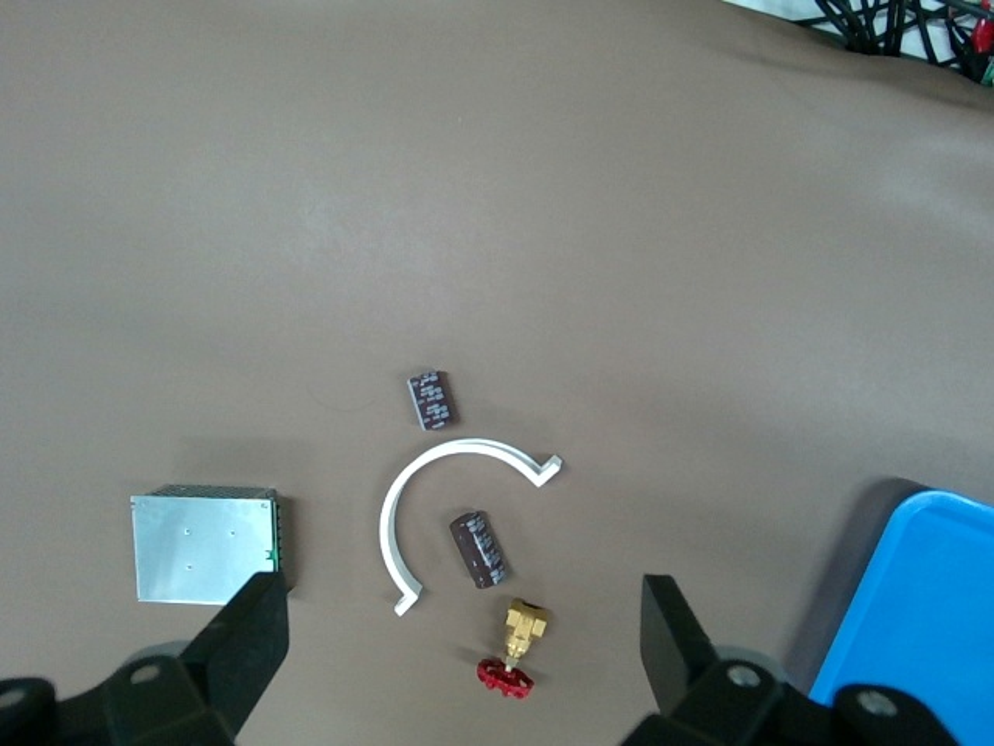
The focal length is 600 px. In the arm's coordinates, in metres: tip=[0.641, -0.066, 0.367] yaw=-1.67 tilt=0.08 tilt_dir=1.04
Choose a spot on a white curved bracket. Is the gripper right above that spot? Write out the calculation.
White curved bracket: at (502, 451)
Spot straight below the gripper: (521, 426)
Error right in the image ≈ -0.015 m
Error up in the image ≈ -0.020 m
Image right, in the arm's axes = (cos(yaw), sin(yaw)) = (cos(-1.67), sin(-1.67)) = (-0.099, -0.995)
Image up, in the arm's axes = (-sin(yaw), cos(yaw)) = (0.995, -0.099)
Move = error right × image right + error up × image up = -0.015 × (-0.099, -0.995) + (-0.020) × (0.995, -0.099) = (-0.018, 0.017) m
New position = tip + move = (0.641, -0.066) + (-0.018, 0.017) = (0.623, -0.049) m
Distance to move = √((-0.018)² + 0.017²) = 0.025 m
Lined up (within 0.02 m)? 0.025 ≥ 0.02, so no
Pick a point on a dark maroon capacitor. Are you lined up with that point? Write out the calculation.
Dark maroon capacitor: at (471, 529)
Spot straight below the gripper: (521, 426)
Error right in the image ≈ -0.044 m
Error up in the image ≈ -0.087 m
Image right, in the arm's axes = (cos(yaw), sin(yaw)) = (cos(-1.67), sin(-1.67)) = (-0.099, -0.995)
Image up, in the arm's axes = (-sin(yaw), cos(yaw)) = (0.995, -0.099)
Move = error right × image right + error up × image up = -0.044 × (-0.099, -0.995) + (-0.087) × (0.995, -0.099) = (-0.082, 0.052) m
New position = tip + move = (0.641, -0.066) + (-0.082, 0.052) = (0.559, -0.014) m
Distance to move = √((-0.082)² + 0.052²) = 0.097 m
Lined up (within 0.02 m)? 0.097 ≥ 0.02, so no
